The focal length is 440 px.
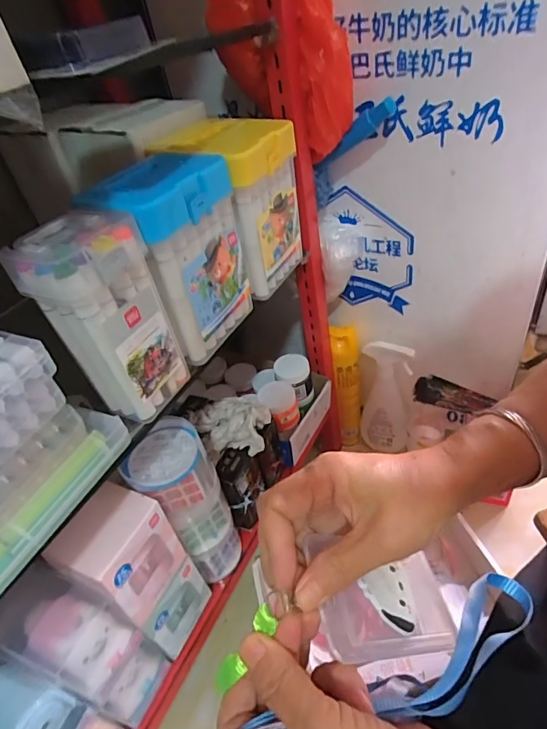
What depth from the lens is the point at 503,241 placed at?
0.54 m

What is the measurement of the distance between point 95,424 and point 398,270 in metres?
0.46

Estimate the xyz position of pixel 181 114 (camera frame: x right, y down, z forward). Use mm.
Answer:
(-97, -272, 484)

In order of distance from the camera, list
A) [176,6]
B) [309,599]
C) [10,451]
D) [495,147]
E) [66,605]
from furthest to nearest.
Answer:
1. [176,6]
2. [495,147]
3. [66,605]
4. [10,451]
5. [309,599]

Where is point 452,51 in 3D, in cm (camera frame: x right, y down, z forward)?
(18.6, -32.6, 43.4)

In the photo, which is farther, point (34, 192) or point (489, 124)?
point (34, 192)

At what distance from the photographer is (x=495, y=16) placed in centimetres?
40.1

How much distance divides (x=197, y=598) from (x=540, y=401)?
0.44 meters

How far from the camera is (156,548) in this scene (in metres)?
0.45

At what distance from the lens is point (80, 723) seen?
1.325 feet

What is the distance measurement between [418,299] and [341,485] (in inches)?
18.79

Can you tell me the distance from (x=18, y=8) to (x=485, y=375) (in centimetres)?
80.0

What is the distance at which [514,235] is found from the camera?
52.3 centimetres

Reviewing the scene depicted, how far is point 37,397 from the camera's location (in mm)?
323

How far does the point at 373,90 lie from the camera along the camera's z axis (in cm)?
49.1

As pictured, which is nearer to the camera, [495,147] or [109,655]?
[109,655]

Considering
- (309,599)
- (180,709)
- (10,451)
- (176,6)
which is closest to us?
(309,599)

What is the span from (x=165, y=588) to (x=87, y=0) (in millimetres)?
729

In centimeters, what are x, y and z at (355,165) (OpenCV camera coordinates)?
(10.9, -26.1, 56.2)

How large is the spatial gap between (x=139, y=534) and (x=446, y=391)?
448 millimetres

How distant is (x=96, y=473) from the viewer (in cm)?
35.0

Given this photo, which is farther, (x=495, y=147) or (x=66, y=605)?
(x=495, y=147)

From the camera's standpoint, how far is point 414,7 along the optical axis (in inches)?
16.78
